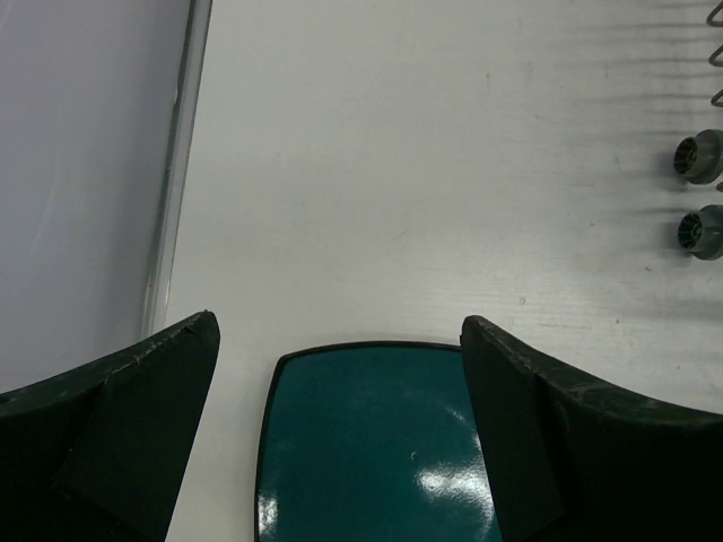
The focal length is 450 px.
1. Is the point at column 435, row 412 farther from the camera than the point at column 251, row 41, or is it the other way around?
the point at column 251, row 41
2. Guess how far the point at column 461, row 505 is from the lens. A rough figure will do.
about 27 cm
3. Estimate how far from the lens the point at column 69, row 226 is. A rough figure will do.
about 28 cm
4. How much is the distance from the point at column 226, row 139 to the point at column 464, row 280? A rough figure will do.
about 21 cm
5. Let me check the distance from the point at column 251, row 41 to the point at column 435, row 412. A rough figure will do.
about 32 cm
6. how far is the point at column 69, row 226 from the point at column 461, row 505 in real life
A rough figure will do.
about 30 cm
